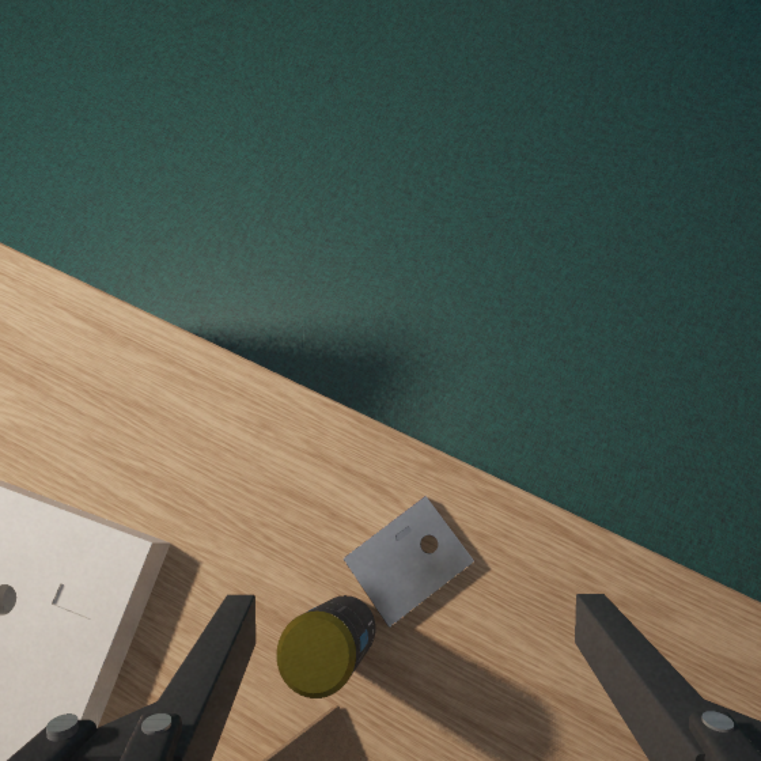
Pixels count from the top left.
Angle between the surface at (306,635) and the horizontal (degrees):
0°
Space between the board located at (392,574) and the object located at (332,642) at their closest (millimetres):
6 mm
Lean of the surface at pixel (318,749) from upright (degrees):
32°
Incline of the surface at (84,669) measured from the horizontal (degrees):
0°
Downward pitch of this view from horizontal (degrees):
74°
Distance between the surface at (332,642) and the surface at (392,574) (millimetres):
129 mm
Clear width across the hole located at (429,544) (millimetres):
16 mm
